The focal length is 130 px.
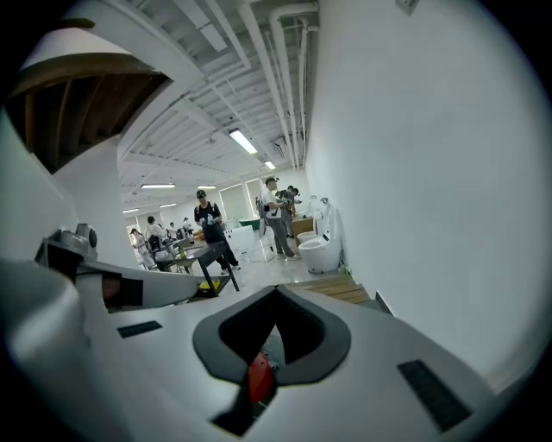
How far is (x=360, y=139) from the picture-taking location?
2.339 ft

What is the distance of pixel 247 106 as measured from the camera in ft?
5.512

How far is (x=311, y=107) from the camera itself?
1.606 metres

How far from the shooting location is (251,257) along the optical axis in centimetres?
315.4

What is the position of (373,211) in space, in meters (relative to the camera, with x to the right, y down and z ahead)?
(0.691, -0.077, 0.809)

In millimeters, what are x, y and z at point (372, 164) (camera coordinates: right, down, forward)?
(609, -367, 683)

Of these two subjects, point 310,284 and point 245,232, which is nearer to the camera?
point 310,284

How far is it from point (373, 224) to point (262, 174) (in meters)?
4.330

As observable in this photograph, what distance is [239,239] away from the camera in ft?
13.218

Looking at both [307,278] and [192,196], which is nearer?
[307,278]

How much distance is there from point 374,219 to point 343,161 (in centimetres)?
68.6

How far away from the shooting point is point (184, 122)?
1.539 metres

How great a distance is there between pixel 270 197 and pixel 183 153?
2.351 m

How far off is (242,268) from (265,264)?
49.2 cm

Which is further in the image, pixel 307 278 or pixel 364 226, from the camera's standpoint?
pixel 307 278

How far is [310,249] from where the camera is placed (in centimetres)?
185.0

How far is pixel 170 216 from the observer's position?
13.696 feet

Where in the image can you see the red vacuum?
(259, 376)
